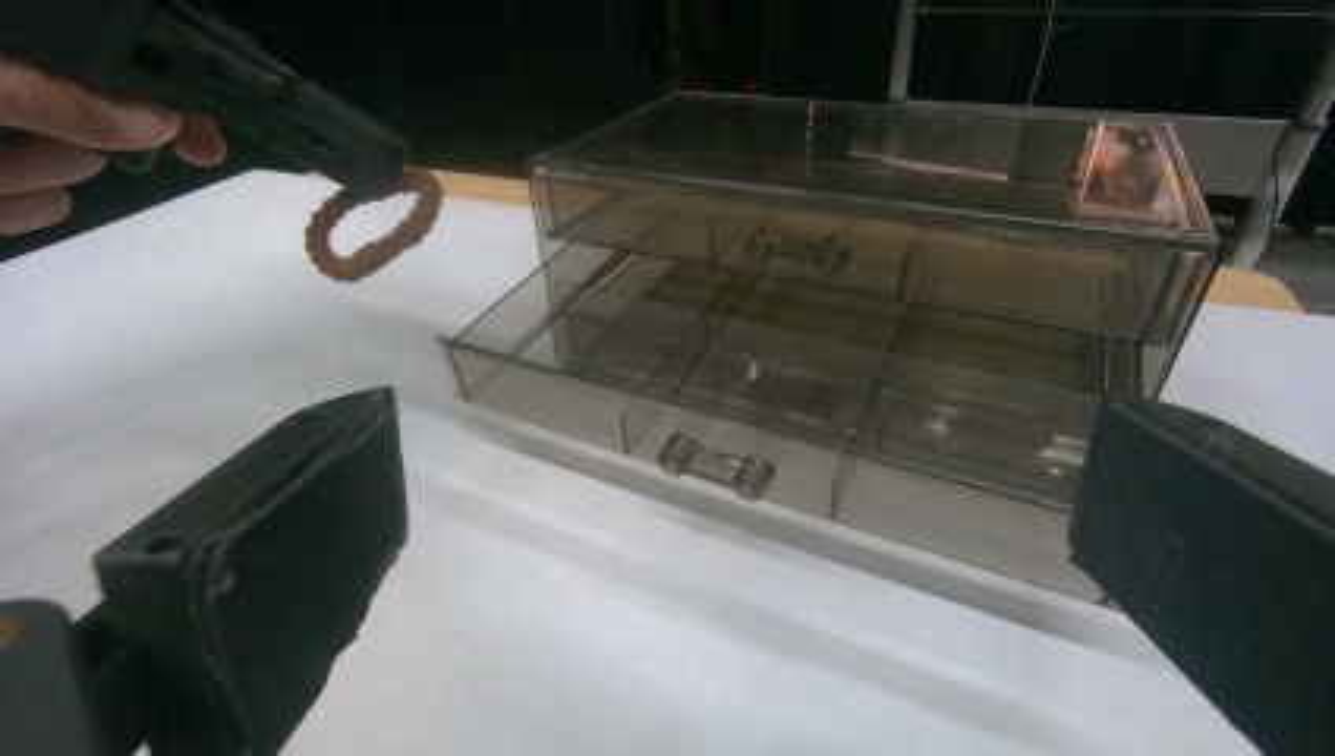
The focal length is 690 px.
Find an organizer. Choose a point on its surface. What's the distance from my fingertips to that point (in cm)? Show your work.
Where the fingertips would meet: at (720, 417), depth ≈ 11.2 cm
Organizer: at (842, 303), depth ≈ 24.9 cm
Forward = object depth - fingertip depth = 24.9 - 11.2 = 13.7 cm
Right of the fingertips ≈ 5.5 cm
Down from the fingertips ≈ -3.3 cm
Distance = √(forward² + right² + down²) = √(13.7² + 5.5² + (-3.3)²) = 15.1 cm
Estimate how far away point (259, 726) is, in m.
0.064
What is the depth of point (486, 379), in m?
0.251
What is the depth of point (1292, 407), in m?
0.289
